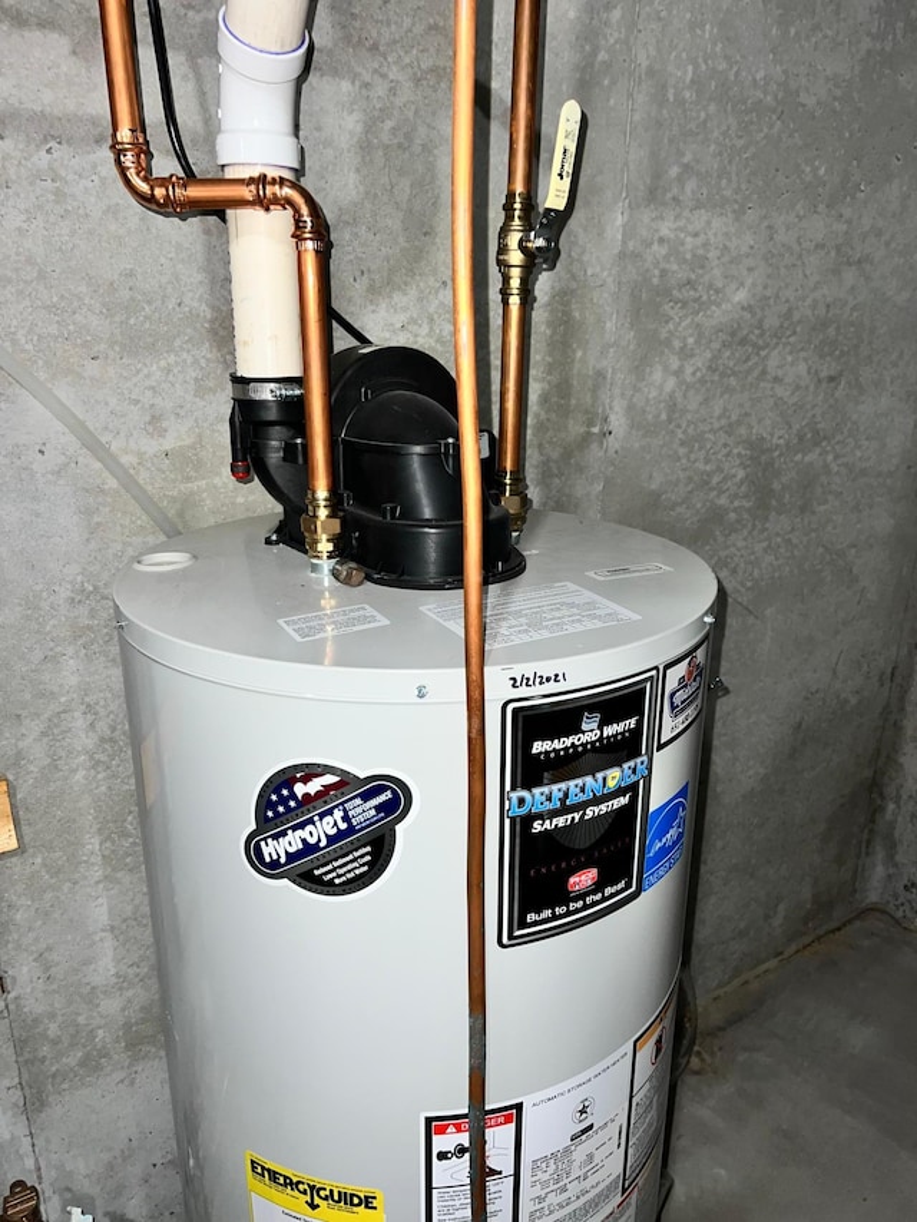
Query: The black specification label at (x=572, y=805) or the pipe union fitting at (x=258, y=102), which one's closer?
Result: The black specification label.
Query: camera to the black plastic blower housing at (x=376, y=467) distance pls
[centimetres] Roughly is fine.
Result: 101 centimetres.
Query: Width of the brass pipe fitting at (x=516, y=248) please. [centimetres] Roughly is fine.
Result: 3 centimetres.
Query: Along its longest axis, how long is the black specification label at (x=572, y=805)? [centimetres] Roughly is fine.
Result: 19 centimetres.
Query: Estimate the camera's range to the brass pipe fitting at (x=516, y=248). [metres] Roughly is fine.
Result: 1.15 metres.
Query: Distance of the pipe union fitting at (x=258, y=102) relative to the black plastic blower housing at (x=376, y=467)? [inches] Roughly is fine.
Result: 13 inches.
